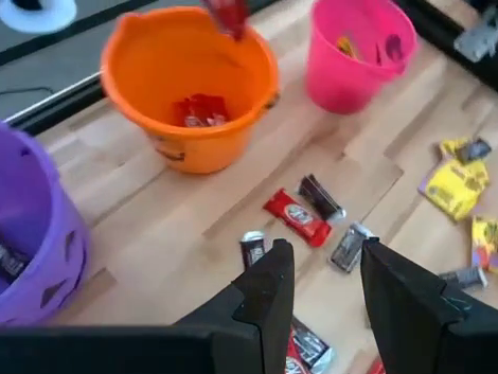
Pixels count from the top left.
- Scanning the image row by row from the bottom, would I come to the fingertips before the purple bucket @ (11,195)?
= Yep
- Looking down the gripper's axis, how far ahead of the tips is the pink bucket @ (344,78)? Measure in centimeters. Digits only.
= 37
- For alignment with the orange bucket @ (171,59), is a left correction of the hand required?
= Yep
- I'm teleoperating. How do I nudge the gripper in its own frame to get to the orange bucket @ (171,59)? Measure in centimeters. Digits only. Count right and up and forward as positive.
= -16, 7, 33
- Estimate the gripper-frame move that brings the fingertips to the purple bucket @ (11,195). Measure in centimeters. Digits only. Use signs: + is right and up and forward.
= -30, -6, 22
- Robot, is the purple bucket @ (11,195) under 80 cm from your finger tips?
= Yep
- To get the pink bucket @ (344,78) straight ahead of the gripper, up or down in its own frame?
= up
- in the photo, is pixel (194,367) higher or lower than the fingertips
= Lower
